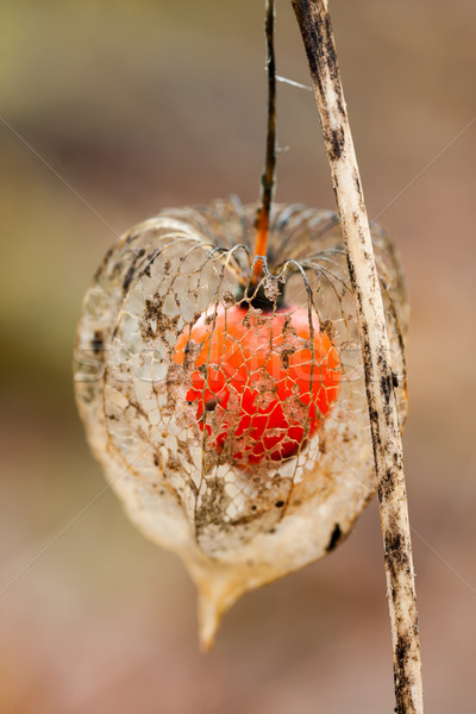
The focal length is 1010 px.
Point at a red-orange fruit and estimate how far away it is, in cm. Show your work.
Position in the image: (258, 380)
Edge pixels: (207, 311), (304, 443)
Size in the image = sqrt((304 - 207)^2 + (443 - 311)^2) = 164 px
True size ≈ 1.6 cm
Depth = focal length * true size / size in the image = 1010 * 1.6 / 164 = 9.9 cm
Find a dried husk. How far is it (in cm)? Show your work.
Position in the image: (161, 417)
Edge pixels: (211, 642), (214, 202)
Size in the image = sqrt((214 - 211)^2 + (642 - 202)^2) = 440 px
True size ≈ 4.7 cm
Depth = focal length * true size / size in the image = 1010 * 4.7 / 440 = 10.8 cm
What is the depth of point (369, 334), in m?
0.086
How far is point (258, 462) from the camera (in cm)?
10.1
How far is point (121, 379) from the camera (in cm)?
10.7
